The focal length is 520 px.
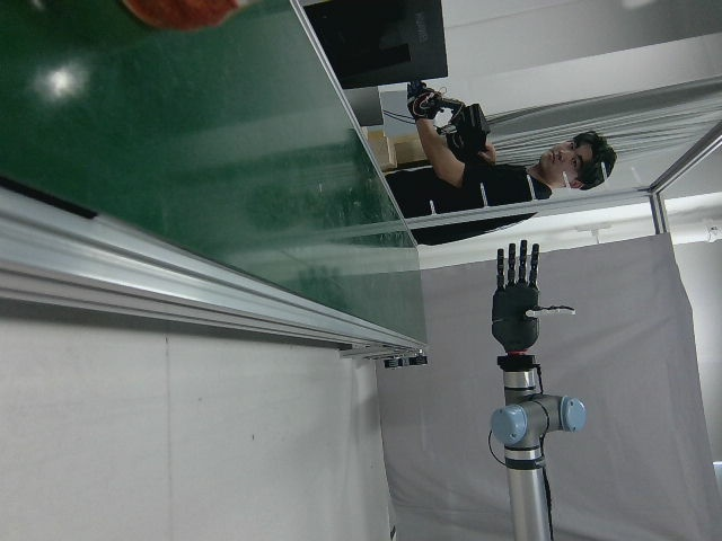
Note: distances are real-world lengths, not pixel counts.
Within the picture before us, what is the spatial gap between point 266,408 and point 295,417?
4.88 inches

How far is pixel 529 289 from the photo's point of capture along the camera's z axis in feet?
4.19

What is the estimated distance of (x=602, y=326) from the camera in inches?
61.55

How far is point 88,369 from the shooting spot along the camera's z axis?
1.430ft

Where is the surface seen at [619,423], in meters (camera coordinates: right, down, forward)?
(0.749, 0.446, 1.513)

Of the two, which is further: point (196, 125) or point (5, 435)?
point (5, 435)

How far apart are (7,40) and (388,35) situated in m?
1.18

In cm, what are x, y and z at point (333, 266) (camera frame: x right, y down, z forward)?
(-2.7, -0.3, 47.1)

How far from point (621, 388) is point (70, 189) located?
5.423 ft

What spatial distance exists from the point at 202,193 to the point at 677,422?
164.3 centimetres

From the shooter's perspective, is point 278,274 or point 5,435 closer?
point 278,274

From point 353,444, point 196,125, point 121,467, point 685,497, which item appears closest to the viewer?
point 196,125

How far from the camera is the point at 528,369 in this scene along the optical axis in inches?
48.38

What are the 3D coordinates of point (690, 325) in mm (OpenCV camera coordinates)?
(953, 159, 1506)

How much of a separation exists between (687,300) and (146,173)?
168.3 centimetres

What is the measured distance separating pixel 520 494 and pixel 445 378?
57.2 centimetres

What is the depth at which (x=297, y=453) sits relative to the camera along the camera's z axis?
0.90 metres

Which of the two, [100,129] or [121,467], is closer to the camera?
[100,129]

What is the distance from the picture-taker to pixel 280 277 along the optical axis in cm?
32.8

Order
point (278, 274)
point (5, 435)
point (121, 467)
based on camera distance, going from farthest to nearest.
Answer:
1. point (121, 467)
2. point (5, 435)
3. point (278, 274)

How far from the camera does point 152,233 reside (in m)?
0.19

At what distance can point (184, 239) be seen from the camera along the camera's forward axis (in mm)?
215

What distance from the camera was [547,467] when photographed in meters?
1.54
